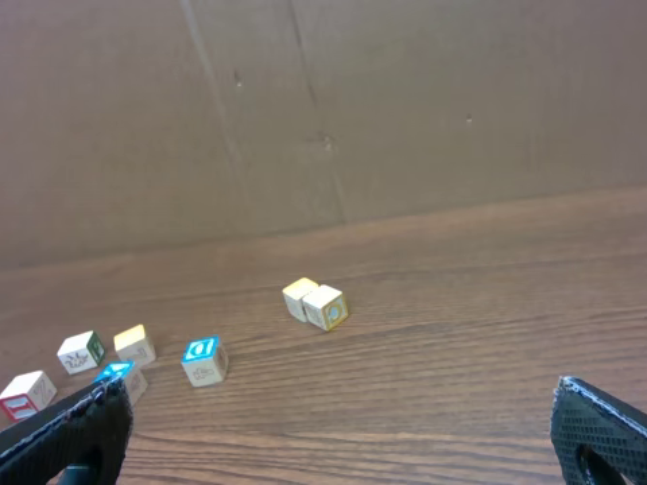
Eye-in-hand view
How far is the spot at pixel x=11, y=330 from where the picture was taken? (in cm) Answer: 61.4 cm, roughly.
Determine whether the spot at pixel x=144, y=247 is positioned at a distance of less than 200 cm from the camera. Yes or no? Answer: Yes.
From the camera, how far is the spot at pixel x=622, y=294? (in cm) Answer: The depth is 36.3 cm.
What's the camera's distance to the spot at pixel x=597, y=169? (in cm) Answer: Estimated at 53.8 cm.
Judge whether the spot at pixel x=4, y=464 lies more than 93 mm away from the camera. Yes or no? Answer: No.
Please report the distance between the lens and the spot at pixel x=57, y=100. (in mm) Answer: Depth: 690 mm.
